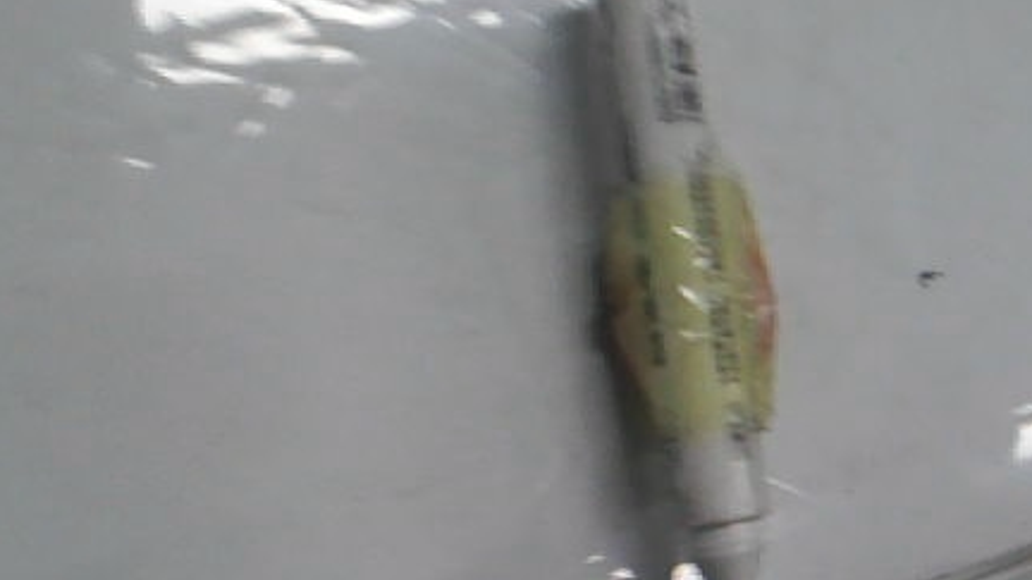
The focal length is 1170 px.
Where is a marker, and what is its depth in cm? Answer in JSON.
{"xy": [689, 278], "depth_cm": 18.4}
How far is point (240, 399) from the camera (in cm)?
18.7
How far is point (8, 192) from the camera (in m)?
0.180
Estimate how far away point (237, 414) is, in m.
0.186
